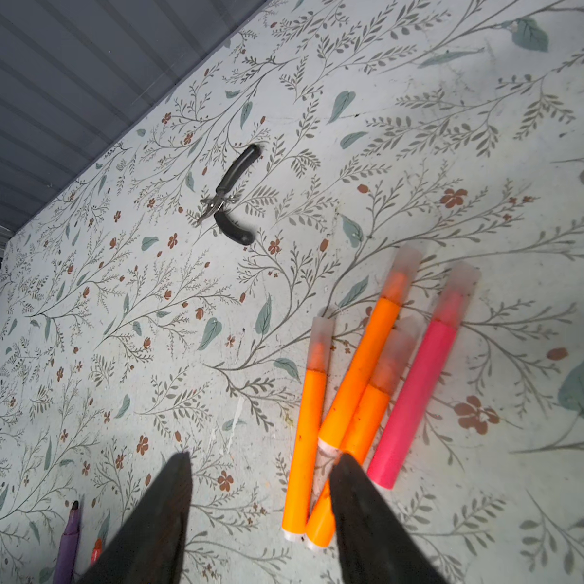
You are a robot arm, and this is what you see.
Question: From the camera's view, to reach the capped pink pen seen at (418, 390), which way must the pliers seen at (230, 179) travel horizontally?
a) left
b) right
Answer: b

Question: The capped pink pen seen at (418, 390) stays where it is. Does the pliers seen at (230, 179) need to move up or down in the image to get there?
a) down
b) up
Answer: a

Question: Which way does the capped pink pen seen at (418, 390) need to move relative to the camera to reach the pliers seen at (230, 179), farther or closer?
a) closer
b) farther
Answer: b

